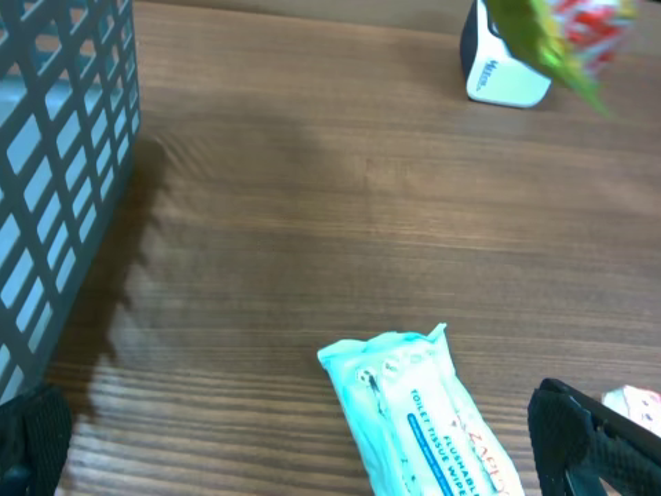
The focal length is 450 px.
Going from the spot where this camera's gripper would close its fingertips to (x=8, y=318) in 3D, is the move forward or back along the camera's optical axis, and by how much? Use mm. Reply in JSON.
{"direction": "forward", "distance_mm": 88}

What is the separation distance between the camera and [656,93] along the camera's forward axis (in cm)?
58.9

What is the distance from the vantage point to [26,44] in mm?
164

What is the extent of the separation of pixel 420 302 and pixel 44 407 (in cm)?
27.7

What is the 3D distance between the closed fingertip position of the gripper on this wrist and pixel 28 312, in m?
0.172

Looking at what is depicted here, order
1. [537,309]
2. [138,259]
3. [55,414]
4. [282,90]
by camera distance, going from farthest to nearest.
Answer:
[282,90], [537,309], [138,259], [55,414]

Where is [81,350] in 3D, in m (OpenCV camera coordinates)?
(-0.155, 0.064, 0.267)

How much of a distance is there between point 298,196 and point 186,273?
0.117m

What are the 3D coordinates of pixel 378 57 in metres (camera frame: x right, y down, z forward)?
(0.057, -0.233, 0.548)

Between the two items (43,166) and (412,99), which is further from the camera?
(412,99)

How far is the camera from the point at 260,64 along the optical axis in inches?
19.73

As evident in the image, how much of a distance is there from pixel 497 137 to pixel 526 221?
119 millimetres

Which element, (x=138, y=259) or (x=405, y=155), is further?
(x=405, y=155)

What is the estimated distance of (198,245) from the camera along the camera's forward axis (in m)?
0.331

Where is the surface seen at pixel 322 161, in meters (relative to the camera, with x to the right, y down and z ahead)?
(-0.008, -0.079, 0.412)

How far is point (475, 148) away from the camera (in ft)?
1.508

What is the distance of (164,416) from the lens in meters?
0.252

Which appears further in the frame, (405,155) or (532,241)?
(405,155)

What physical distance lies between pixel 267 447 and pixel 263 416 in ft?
0.057

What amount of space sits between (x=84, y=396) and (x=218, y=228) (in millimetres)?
149

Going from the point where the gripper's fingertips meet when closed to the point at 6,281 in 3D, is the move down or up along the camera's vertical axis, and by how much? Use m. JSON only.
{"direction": "up", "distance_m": 0.020}

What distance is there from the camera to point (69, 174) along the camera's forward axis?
22.1cm

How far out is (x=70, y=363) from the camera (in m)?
0.261

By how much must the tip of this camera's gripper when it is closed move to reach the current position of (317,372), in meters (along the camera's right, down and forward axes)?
(-0.002, 0.045, 0.189)

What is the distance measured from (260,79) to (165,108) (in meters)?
0.112

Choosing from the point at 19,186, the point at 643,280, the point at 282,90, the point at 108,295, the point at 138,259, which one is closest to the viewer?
the point at 19,186

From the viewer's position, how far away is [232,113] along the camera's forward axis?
438 mm
